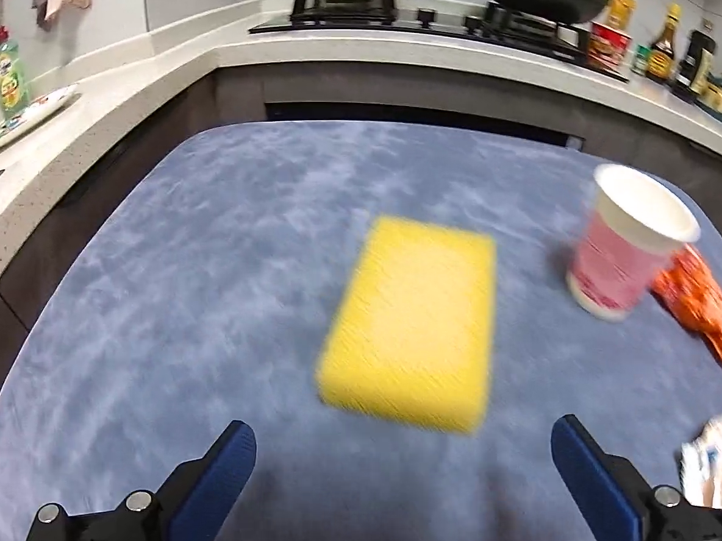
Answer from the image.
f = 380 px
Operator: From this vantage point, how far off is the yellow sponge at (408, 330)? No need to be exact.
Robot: The depth is 7 in.
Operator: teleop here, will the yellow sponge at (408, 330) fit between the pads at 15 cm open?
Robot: yep
